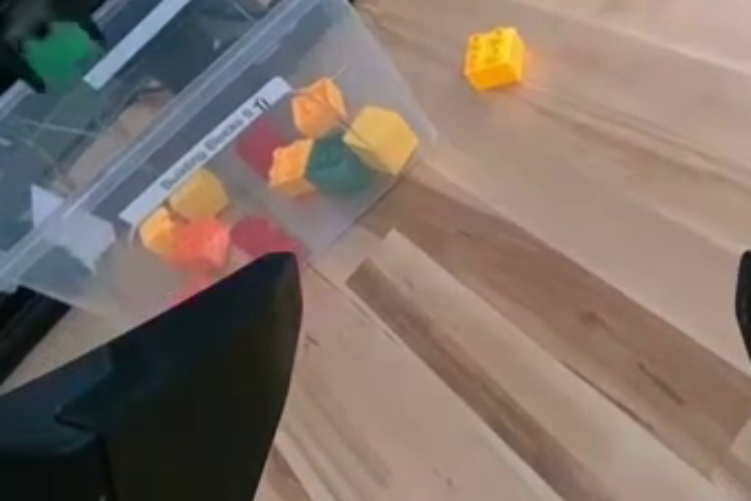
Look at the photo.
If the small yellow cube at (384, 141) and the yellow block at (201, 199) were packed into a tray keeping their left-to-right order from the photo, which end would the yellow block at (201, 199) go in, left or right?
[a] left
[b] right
[a] left
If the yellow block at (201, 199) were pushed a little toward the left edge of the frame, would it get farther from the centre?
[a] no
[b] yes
[b] yes
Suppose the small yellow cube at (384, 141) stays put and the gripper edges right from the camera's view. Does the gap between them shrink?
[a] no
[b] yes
[a] no
